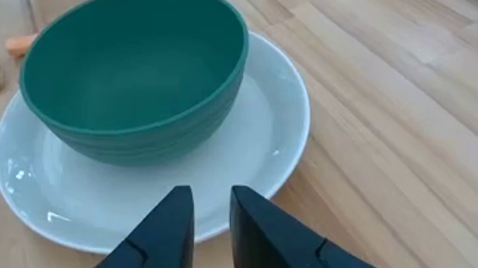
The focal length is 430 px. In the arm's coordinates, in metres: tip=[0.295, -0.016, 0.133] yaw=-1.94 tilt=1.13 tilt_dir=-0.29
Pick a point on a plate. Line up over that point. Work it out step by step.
Plate: pixel (272, 139)
Spot straight below the gripper: below the image
Gap right in the image ≈ 0.034 m
Gap up in the image ≈ 0.139 m
Image right, in the arm's axes = (cos(yaw), sin(yaw)) = (cos(-1.94), sin(-1.94)) = (-0.361, -0.933)
Image up, in the arm's axes = (-sin(yaw), cos(yaw)) = (0.933, -0.361)
Move = gap right × image right + gap up × image up = 0.034 × (-0.361, -0.933) + 0.139 × (0.933, -0.361) = (0.117, -0.082) m
Goal = tip + move = (0.295, -0.016) + (0.117, -0.082) = (0.412, -0.098) m
Distance to move = √(0.117² + (-0.082)²) = 0.143 m
Lined up to begin with (within 0.02 m)? 0.143 ≥ 0.02, so no
